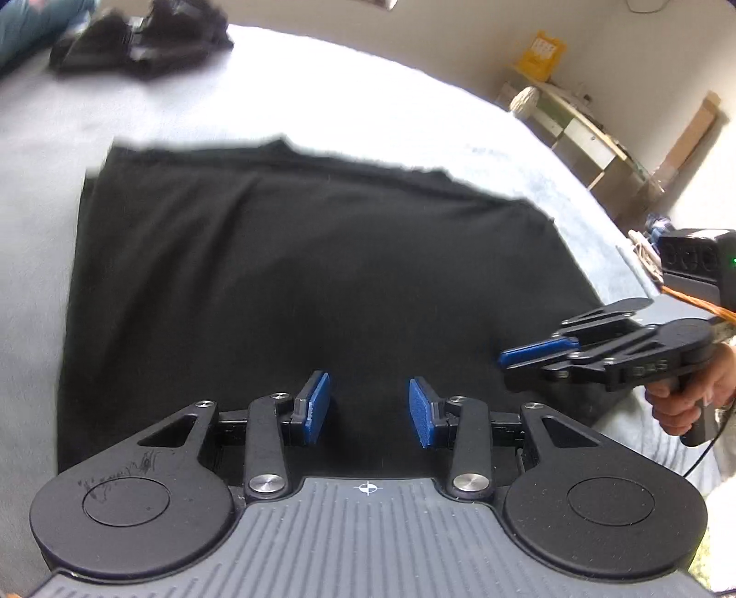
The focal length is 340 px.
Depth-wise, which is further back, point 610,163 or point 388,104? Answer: Point 610,163.
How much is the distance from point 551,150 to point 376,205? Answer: About 56.9 in.
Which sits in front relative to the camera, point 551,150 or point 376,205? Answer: Point 376,205.
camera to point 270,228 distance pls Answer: About 7.9 in.
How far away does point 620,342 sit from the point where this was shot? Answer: About 7.0 in.
